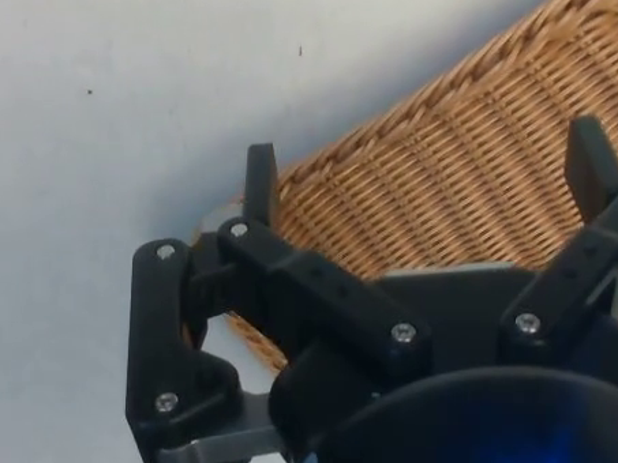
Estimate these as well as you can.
I want to know how far the spot at pixel [163, 85] is from the camera.
A. 106.9 centimetres B. 69.2 centimetres C. 44.8 centimetres
C. 44.8 centimetres

What's the distance from my viewpoint to the spot at pixel [25, 165]?
A. 83.1 centimetres B. 27.1 centimetres C. 47.4 centimetres
C. 47.4 centimetres

Is the spot at pixel [343, 42] less than 20 centimetres from the camera?
A. Yes B. No
B. No

Tell me the distance from the camera to the spot at pixel [560, 195].
A. 95.8 centimetres B. 22.7 centimetres C. 46.7 centimetres D. 11.1 centimetres
C. 46.7 centimetres

So how far away from us is the spot at pixel [347, 149] in this picture?
A. 39.9 centimetres B. 23.8 centimetres
A. 39.9 centimetres

How far are the spot at pixel [163, 85] and the spot at pixel [347, 149] from each other?
A. 11.5 centimetres B. 8.0 centimetres
A. 11.5 centimetres

Tell me the distance from the camera to the spot at pixel [374, 255].
A. 77.4 centimetres B. 48.7 centimetres
B. 48.7 centimetres

Give me the depth of the spot at pixel [388, 55].
A. 29.5 centimetres B. 64.8 centimetres C. 19.9 centimetres D. 43.7 centimetres
D. 43.7 centimetres

